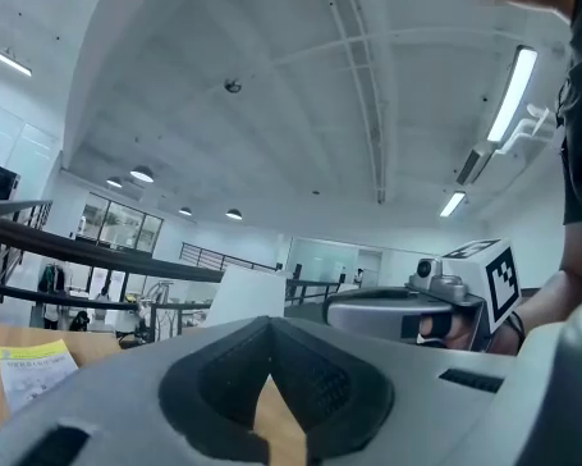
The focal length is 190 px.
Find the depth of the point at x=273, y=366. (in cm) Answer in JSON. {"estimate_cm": 10}
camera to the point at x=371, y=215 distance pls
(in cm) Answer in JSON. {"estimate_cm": 528}
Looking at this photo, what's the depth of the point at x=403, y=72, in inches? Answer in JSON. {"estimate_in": 68}
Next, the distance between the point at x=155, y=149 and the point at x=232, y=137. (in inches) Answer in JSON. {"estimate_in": 89}
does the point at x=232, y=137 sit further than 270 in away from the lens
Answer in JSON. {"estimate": false}
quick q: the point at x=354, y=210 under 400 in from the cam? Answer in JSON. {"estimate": true}
